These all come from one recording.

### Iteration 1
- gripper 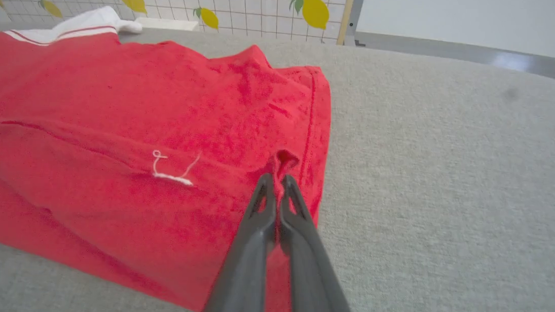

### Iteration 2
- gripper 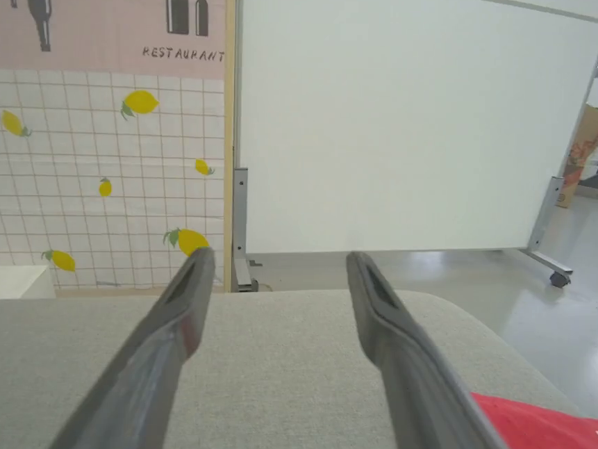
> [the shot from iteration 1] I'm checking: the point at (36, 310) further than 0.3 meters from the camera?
no
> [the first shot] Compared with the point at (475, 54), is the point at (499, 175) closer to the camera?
yes
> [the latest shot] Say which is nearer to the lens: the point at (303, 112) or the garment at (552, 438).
the garment at (552, 438)
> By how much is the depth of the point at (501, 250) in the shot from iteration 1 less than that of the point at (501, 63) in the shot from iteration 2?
0.912 meters
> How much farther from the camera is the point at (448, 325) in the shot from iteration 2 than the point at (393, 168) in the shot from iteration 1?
0.239 meters
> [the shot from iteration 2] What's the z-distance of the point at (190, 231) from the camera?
about 0.884 meters
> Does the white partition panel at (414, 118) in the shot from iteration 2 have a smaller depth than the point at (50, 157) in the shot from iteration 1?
no
